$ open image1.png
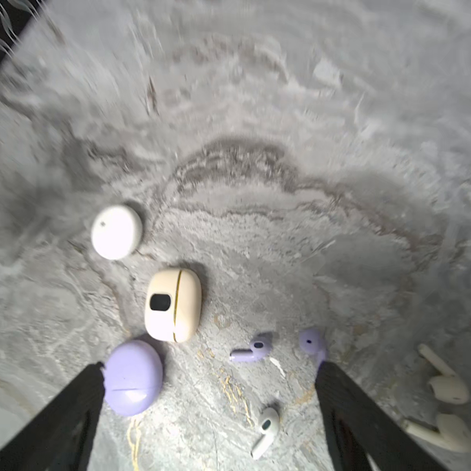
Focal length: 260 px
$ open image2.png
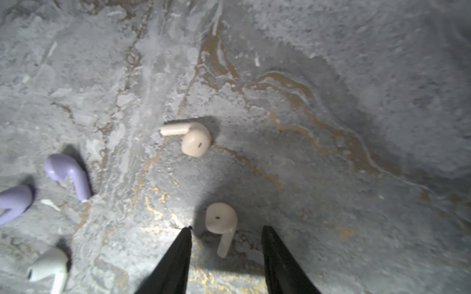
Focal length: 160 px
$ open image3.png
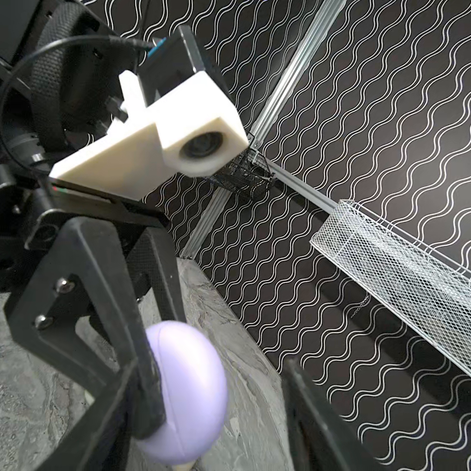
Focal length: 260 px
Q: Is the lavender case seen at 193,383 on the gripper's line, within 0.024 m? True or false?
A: True.
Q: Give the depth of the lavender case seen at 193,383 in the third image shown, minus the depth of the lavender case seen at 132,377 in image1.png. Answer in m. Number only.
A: -0.096
